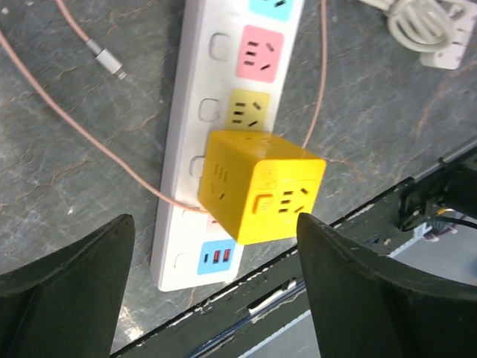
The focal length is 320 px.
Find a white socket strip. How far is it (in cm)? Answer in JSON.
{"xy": [216, 20], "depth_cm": 20.2}
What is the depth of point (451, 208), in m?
0.46
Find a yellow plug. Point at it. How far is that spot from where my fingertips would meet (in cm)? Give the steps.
Where the fingertips would meet: at (214, 220), depth ≈ 14.9 cm
Yellow plug: at (262, 174), depth ≈ 18.9 cm
Ahead = object depth - fingertip depth = 18.9 - 14.9 = 4.0 cm
Right of the fingertips ≈ 2.8 cm
Down from the fingertips ≈ -2.2 cm
Distance = √(ahead² + right² + down²) = √(4.0² + 2.8² + (-2.2)²) = 5.4 cm
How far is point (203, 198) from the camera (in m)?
0.24
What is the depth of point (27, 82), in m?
0.20
